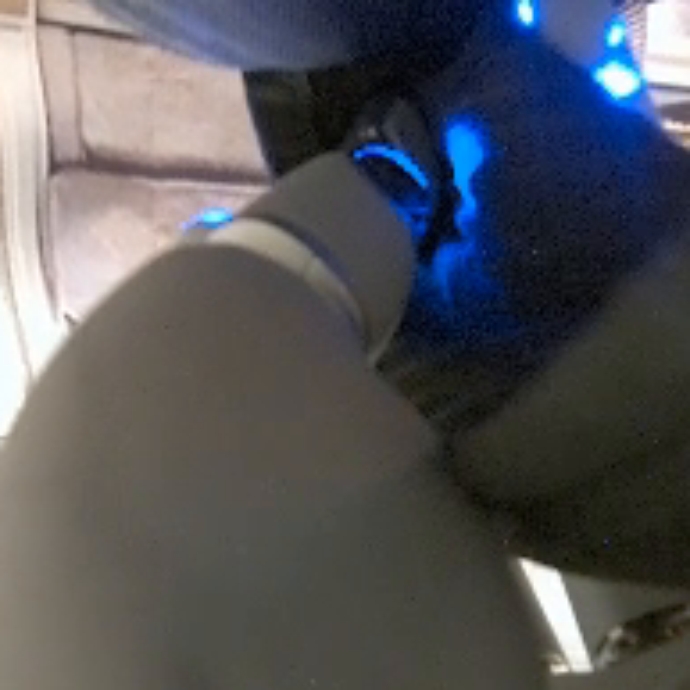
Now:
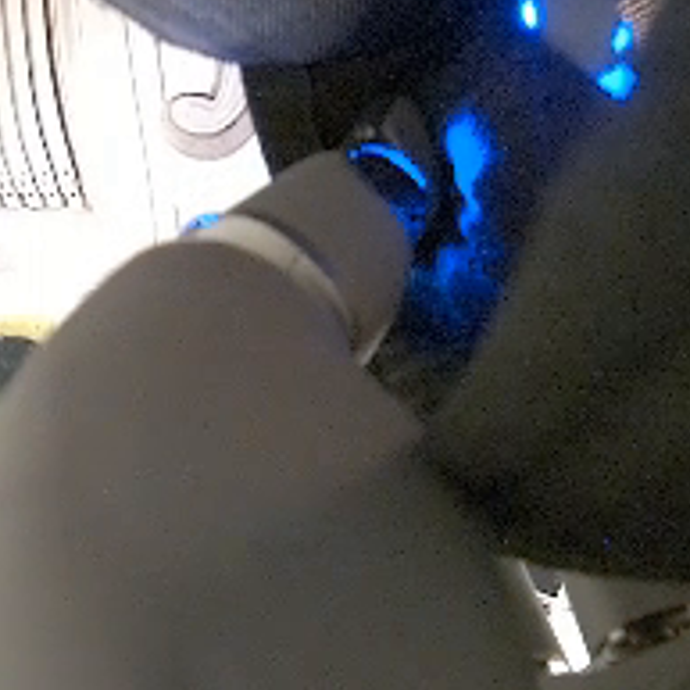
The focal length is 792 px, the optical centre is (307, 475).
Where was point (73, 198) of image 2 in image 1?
out of view
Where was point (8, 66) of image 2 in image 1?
out of view
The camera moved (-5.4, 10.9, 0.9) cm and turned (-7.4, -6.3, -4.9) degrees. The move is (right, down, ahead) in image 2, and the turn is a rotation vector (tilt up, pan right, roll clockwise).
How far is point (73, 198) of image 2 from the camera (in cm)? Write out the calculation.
Same point in image 1: out of view, so can't triangulate
Depth by eye ~ 52.3 cm
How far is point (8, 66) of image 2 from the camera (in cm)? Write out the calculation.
Same point in image 1: out of view, so can't triangulate
Depth by eye ~ 45.2 cm
